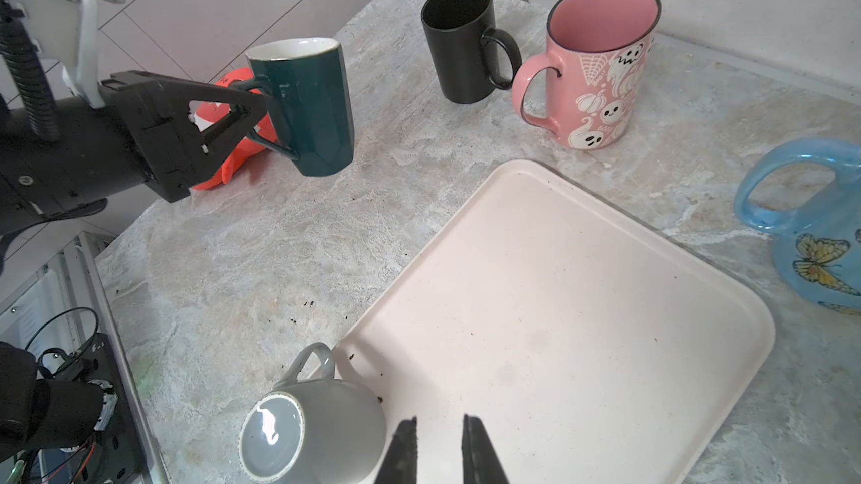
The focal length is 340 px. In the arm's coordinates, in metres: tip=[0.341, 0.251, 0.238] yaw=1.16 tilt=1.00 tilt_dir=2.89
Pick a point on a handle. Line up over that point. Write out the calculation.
Handle: at (842, 156)
Going straight down, the gripper lands at: (507, 442)
Offset right in the picture ≈ 0.229 m
Offset up in the picture ≈ 0.146 m
Picture right, in the arm's axes = (cos(yaw), sin(yaw)) = (cos(1.16), sin(1.16)) = (0.399, 0.917)
Picture up, in the arm's axes = (-sin(yaw), cos(yaw)) = (-0.917, 0.399)
Move = offset right · picture right + offset up · picture up = 0.229 · (0.399, 0.917) + 0.146 · (-0.917, 0.399) = (-0.043, 0.268) m
Goal = tip + move = (0.341, 0.251) + (-0.043, 0.268) = (0.298, 0.519) m
Distance to move = √((-0.043)² + 0.268²) = 0.271 m
Lined up already (within 0.02 m)? 0.271 ≥ 0.02, so no
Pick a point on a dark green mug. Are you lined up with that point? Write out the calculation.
Dark green mug: at (296, 66)
Going straight down, the gripper lands at: (507, 442)
Offset right in the picture ≈ -0.130 m
Offset up in the picture ≈ 0.242 m
Picture right, in the arm's axes = (cos(yaw), sin(yaw)) = (cos(1.16), sin(1.16)) = (0.399, 0.917)
Picture up, in the arm's axes = (-sin(yaw), cos(yaw)) = (-0.917, 0.399)
Move = offset right · picture right + offset up · picture up = -0.130 · (0.399, 0.917) + 0.242 · (-0.917, 0.399) = (-0.274, -0.023) m
Goal = tip + move = (0.341, 0.251) + (-0.274, -0.023) = (0.067, 0.228) m
Distance to move = √((-0.274)² + (-0.023)²) = 0.275 m
Lined up (within 0.02 m)? 0.275 ≥ 0.02, so no
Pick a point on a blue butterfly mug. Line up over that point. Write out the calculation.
Blue butterfly mug: at (835, 227)
Going straight down, the gripper lands at: (507, 442)
Offset right in the picture ≈ 0.231 m
Offset up in the picture ≈ 0.116 m
Picture right, in the arm's axes = (cos(yaw), sin(yaw)) = (cos(1.16), sin(1.16)) = (0.399, 0.917)
Picture up, in the arm's axes = (-sin(yaw), cos(yaw)) = (-0.917, 0.399)
Move = offset right · picture right + offset up · picture up = 0.231 · (0.399, 0.917) + 0.116 · (-0.917, 0.399) = (-0.014, 0.258) m
Goal = tip + move = (0.341, 0.251) + (-0.014, 0.258) = (0.327, 0.509) m
Distance to move = √((-0.014)² + 0.258²) = 0.258 m
Lined up already (within 0.02 m)? 0.258 ≥ 0.02, so no
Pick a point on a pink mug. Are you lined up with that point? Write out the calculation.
Pink mug: at (601, 23)
Going straight down, the gripper lands at: (507, 442)
Offset right in the picture ≈ 0.126 m
Offset up in the picture ≈ 0.321 m
Picture right, in the arm's axes = (cos(yaw), sin(yaw)) = (cos(1.16), sin(1.16)) = (0.399, 0.917)
Picture up, in the arm's axes = (-sin(yaw), cos(yaw)) = (-0.917, 0.399)
Move = offset right · picture right + offset up · picture up = 0.126 · (0.399, 0.917) + 0.321 · (-0.917, 0.399) = (-0.244, 0.244) m
Goal = tip + move = (0.341, 0.251) + (-0.244, 0.244) = (0.097, 0.495) m
Distance to move = √((-0.244)² + 0.244²) = 0.345 m
Lined up (within 0.02 m)? 0.345 ≥ 0.02, so no
